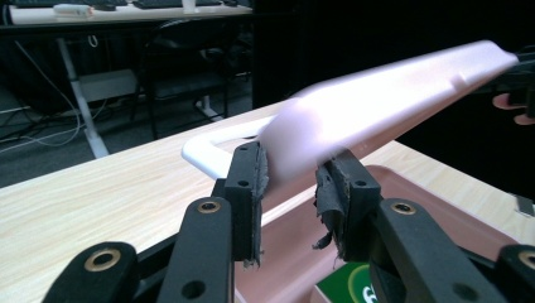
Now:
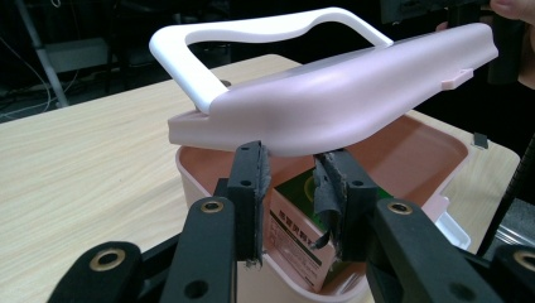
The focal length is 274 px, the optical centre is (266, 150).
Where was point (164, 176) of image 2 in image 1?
hidden
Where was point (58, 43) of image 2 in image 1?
[91, 75]
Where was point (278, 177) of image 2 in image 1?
hidden
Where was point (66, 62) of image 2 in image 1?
[96, 92]
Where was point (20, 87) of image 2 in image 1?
[53, 113]
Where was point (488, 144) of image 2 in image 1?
[533, 211]
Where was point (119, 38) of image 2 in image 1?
[147, 72]
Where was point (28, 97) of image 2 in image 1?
[59, 123]
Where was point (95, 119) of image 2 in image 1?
[127, 173]
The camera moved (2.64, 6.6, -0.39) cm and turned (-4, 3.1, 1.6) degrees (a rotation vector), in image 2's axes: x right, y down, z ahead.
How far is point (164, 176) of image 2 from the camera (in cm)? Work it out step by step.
Same point in image 1: hidden, so can't triangulate
Estimated depth ≈ 36.2 cm
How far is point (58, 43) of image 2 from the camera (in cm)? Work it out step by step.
Same point in image 1: (91, 75)
Lens distortion: small
With the camera's turn undone = (91, 75) rotated by (4, -3.1, -1.6) degrees = (63, 56)
Parallax in y = 56 - 43 = 13 px
Pixels from centre = 56 - 150 = -94 px
Depth = (focal length · move down - pixels from centre · move ahead) / parallax = (274 · 6.6 - (-94) · (-0.39)) / 13 = (1808.4 - 36.66) / 13 = 1771.74 / 13 = 136.3 cm
